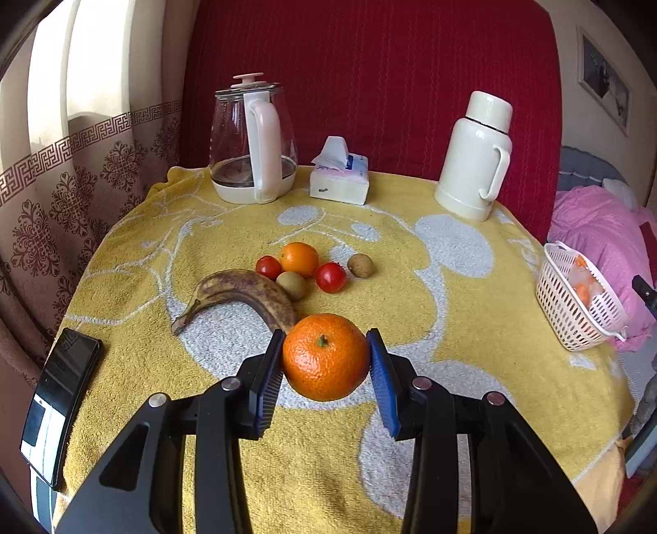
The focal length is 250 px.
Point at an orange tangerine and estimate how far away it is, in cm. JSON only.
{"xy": [325, 356], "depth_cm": 9.3}
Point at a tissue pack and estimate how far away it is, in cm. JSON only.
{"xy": [340, 183], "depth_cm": 37.9}
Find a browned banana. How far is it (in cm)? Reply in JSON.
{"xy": [242, 294], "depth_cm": 21.7}
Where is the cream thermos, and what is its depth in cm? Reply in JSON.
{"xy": [476, 156], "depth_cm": 34.7}
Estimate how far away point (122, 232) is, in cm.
27.6
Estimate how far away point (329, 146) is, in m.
0.429
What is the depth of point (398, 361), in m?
0.091
